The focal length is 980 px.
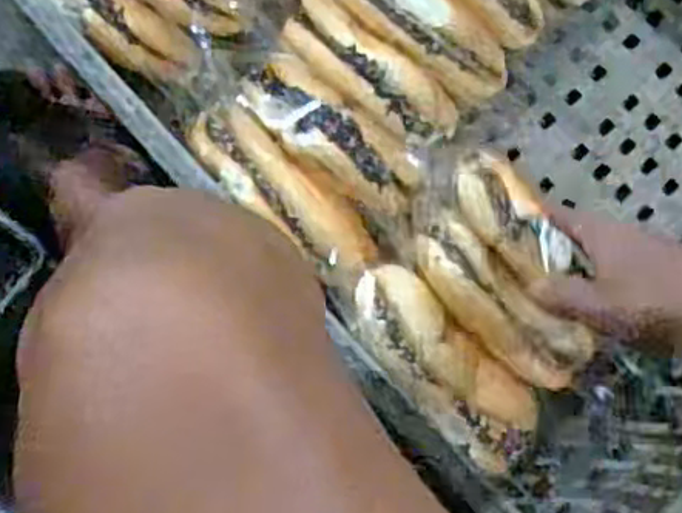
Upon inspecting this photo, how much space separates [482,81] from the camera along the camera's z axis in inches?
26.80

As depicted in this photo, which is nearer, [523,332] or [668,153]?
[523,332]

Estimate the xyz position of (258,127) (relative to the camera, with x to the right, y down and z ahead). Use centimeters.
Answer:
(-5.5, -8.7, 64.9)

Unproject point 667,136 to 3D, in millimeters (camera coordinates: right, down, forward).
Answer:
(240, -88, 704)

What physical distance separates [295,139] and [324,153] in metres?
0.02

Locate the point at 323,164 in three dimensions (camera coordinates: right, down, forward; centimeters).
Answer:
(-1.1, -6.1, 63.8)

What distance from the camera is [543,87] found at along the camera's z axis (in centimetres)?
72.1

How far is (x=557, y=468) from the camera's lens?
67.2 cm

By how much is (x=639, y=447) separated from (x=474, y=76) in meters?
0.27

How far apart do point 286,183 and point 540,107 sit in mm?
215

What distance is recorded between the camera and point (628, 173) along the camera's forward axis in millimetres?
698

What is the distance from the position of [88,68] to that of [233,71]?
4.73 inches

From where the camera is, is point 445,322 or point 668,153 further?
point 668,153

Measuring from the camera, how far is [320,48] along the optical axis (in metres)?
0.66

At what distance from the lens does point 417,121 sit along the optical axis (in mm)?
659

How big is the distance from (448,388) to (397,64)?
213mm

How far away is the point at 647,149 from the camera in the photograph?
0.70 metres

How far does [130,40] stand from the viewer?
658mm

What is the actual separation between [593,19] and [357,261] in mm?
276

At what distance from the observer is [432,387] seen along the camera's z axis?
0.60 meters
